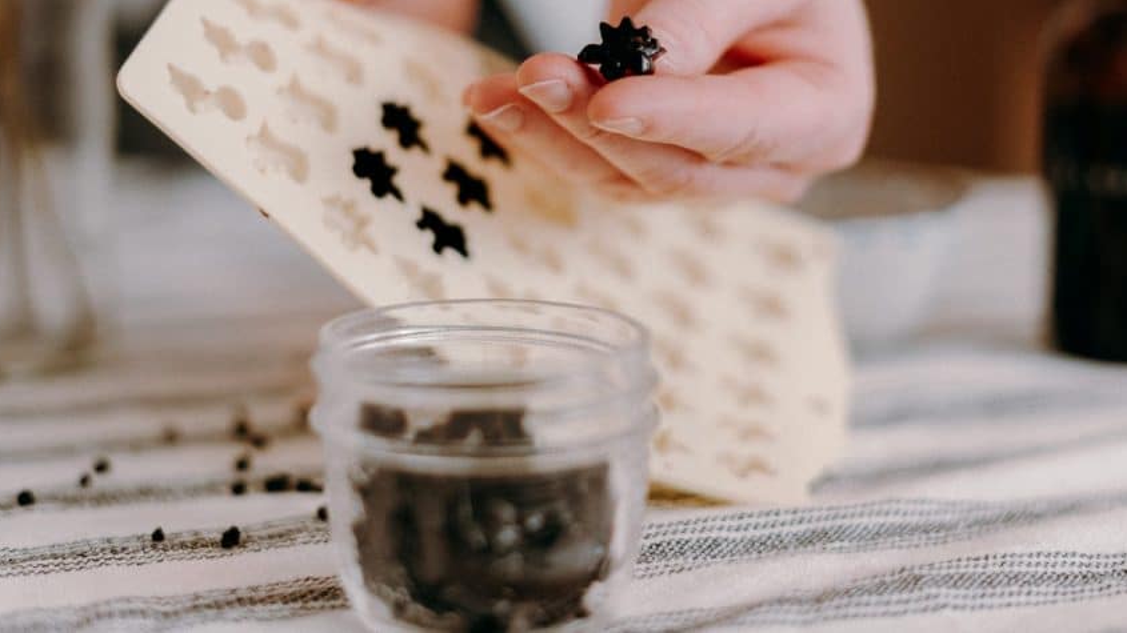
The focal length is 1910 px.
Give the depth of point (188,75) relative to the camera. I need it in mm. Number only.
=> 426
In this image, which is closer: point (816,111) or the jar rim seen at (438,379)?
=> jar rim seen at (438,379)
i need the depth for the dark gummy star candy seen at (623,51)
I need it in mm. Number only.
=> 422
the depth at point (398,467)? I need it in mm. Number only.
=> 380
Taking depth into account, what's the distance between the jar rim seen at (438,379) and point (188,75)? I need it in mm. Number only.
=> 93
